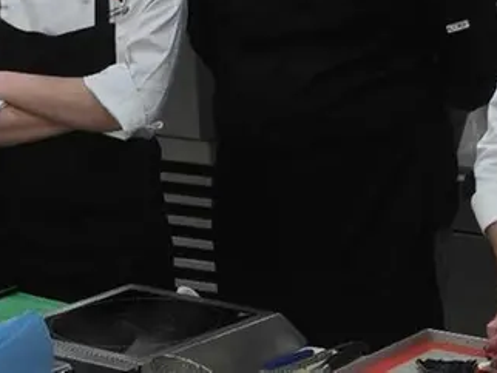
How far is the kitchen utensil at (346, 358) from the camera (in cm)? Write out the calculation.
Opposite edges: (328, 366), (367, 344)
True span ≈ 5.7 cm
Span in pixels = √((367 - 328)² + (366 - 344)²) = 45 px
Focal length ≈ 3750 px
Distance = focal length × true span / span in pixels = 3750 × 5.7 / 45 = 475.0 cm
